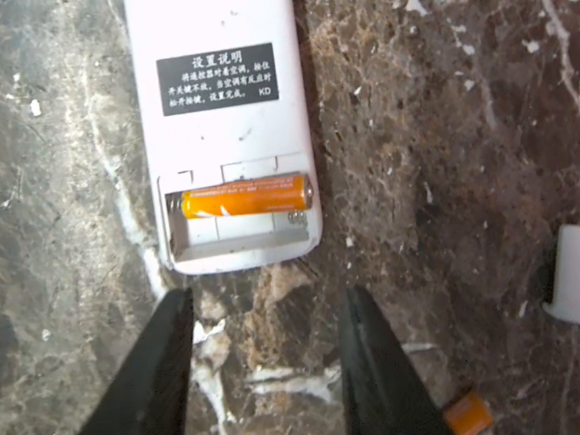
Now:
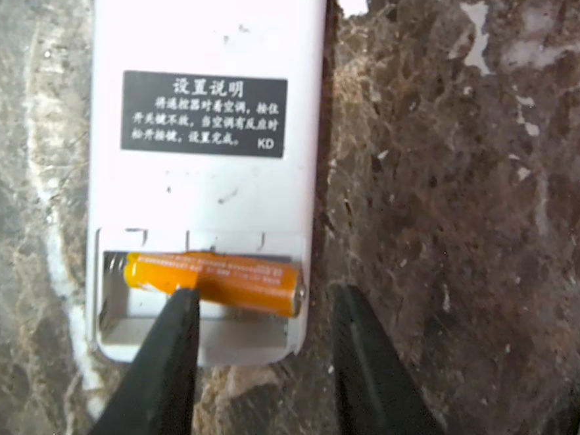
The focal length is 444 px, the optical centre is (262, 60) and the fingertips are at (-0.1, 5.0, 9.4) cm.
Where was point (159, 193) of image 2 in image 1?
[196, 141]
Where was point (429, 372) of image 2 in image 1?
[426, 254]
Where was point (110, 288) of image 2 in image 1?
[174, 223]
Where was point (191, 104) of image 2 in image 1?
[206, 74]
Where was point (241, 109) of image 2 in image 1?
[243, 70]
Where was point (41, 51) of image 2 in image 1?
[92, 62]
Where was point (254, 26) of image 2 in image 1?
[240, 9]
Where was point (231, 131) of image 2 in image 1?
[238, 87]
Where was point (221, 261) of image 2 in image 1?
[249, 183]
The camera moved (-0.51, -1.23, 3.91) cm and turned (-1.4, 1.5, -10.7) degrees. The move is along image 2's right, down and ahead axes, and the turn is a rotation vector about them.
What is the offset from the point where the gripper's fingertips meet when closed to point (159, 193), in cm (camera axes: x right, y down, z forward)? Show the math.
Same point in image 1: (196, 141)
Lens distortion: small
With the camera's turn undone = (196, 141) rotated by (1.4, -1.5, 10.7) degrees = (171, 116)
Disparity in y = 116 - 193 = -77 px
Pixels from centre = 116 - 60 = 56 px
Depth = (focal length · move down - pixels from centre · move ahead) / disparity = (444 · (-1.23) - 56 · 3.91) / (-77) = (-546.12 - 218.96) / (-77) = -765.08 / (-77) = 9.9 cm
Right of the camera ≈ -2.3 cm
Down from the camera ≈ 2.8 cm
Offset = (right, down, depth) - fingertips = (-2.3, 2.8, 9.9) - (-0.1, 5.0, 9.4) = (-2.2, -2.2, 0.5) cm
Is that point where the fingertips would close? maybe
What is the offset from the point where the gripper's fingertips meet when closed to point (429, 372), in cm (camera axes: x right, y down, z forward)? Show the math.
Same point in image 1: (426, 254)
Lens distortion: small
With the camera's turn undone = (426, 254) rotated by (1.4, -1.5, 10.7) degrees = (374, 265)
Disparity in y = 265 - 372 = -107 px
Pixels from centre = 265 - 60 = 205 px
Depth = (focal length · move down - pixels from centre · move ahead) / disparity = (444 · (-1.23) - 205 · 3.91) / (-107) = (-546.12 - 801.55) / (-107) = -1347.67 / (-107) = 12.6 cm
Right of the camera ≈ 4.8 cm
Down from the camera ≈ 8.3 cm
Offset = (right, down, depth) - fingertips = (4.8, 8.3, 12.6) - (-0.1, 5.0, 9.4) = (4.9, 3.3, 3.2) cm
Is that point where the fingertips would close? no
